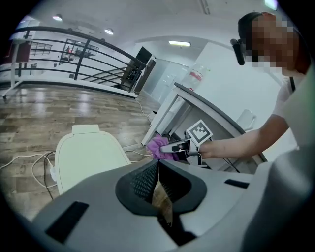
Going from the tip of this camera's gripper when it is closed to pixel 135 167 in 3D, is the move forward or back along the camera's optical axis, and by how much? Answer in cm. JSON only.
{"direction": "back", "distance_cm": 3.4}

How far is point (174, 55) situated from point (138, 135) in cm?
439.7

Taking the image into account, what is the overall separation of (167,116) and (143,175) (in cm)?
109.8

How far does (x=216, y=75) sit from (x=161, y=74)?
358.2 centimetres

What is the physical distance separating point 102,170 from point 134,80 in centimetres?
231.3

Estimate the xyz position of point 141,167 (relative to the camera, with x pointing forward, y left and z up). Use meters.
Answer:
(0.077, 0.019, -0.051)

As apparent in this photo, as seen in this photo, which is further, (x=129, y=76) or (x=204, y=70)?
(x=129, y=76)

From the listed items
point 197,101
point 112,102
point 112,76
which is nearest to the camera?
point 197,101

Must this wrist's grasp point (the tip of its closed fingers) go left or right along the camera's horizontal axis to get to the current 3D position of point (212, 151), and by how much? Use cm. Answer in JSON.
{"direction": "right", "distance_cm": 18.5}

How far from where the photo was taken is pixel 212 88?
0.886 m

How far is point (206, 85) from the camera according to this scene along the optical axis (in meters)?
0.936

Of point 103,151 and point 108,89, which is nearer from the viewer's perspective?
point 103,151

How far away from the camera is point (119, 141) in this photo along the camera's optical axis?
0.715m

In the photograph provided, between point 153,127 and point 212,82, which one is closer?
point 153,127

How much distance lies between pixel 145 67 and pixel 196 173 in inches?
96.10

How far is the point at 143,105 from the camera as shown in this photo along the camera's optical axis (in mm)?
2114

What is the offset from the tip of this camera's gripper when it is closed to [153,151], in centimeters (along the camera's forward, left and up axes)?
(17.6, 2.2, -5.7)

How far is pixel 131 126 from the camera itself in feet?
3.371

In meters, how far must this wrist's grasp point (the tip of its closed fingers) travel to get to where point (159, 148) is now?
0.176

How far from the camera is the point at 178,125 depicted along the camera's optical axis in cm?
133.2

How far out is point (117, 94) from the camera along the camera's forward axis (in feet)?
5.647

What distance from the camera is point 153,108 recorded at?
92.05 inches

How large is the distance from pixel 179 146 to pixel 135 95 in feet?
7.544

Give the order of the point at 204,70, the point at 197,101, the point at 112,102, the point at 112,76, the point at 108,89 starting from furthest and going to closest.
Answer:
the point at 112,76
the point at 108,89
the point at 112,102
the point at 204,70
the point at 197,101

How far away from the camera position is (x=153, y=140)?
0.305 m

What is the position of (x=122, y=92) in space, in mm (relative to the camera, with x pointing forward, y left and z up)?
(1815, 940, 832)

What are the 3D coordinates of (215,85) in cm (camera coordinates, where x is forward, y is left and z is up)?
(86.1, -86.4, 56.6)
